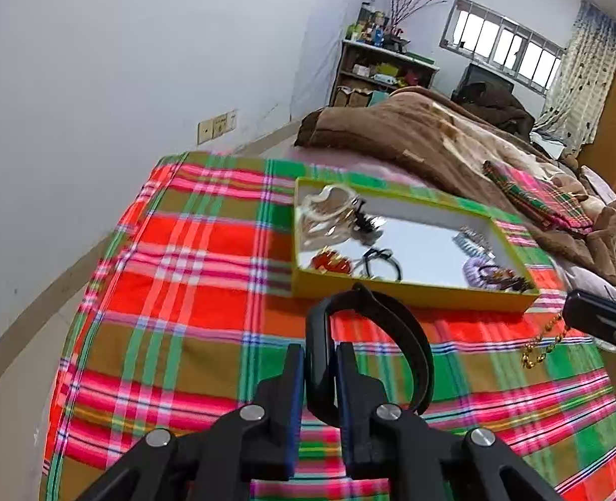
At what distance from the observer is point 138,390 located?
0.544 feet

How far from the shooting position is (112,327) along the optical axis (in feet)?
0.634

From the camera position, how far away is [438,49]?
6.640ft

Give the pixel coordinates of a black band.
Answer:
[388, 324]

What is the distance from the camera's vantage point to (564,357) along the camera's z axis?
249 mm

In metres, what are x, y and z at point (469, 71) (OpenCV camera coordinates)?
(1.299, -1.501, 1.968)

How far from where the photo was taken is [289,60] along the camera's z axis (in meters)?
1.425

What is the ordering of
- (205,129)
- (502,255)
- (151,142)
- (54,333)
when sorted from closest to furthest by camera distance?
(502,255) < (54,333) < (151,142) < (205,129)

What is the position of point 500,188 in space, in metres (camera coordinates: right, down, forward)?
(0.527, -0.179, 0.719)

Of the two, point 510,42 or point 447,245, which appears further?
point 510,42

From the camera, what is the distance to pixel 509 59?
1832 mm

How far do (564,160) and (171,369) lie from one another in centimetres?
279.6

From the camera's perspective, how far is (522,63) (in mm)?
1786

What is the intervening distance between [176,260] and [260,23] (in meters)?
1.261

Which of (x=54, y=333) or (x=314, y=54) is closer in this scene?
(x=54, y=333)

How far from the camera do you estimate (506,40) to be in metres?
1.746

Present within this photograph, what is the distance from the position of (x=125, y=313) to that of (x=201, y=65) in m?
1.006

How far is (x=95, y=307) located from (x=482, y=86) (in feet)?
8.418

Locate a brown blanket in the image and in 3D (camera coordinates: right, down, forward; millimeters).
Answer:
[423,138], at (269, -267, 658)
